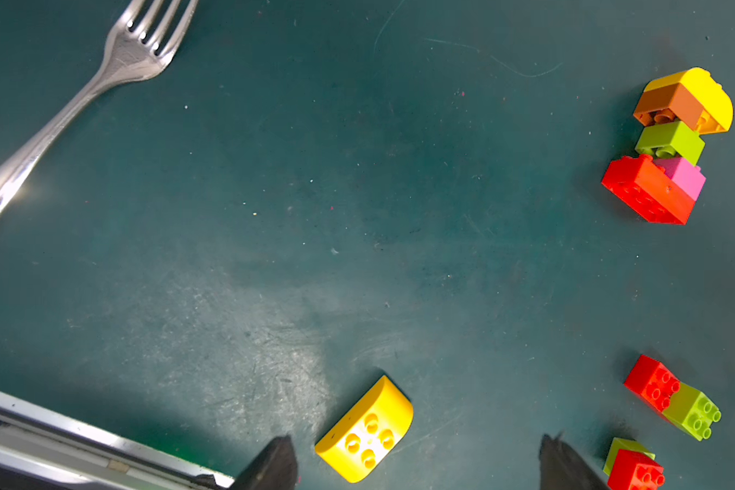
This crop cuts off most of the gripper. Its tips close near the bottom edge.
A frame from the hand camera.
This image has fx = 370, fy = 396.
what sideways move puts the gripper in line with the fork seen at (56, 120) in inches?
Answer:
Approximately 7.1 in left.
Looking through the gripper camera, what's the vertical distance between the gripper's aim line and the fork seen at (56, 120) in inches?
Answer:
A correction of 2.5 in up.
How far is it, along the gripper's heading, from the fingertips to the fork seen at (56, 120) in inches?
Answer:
5.0 in along the approach axis.
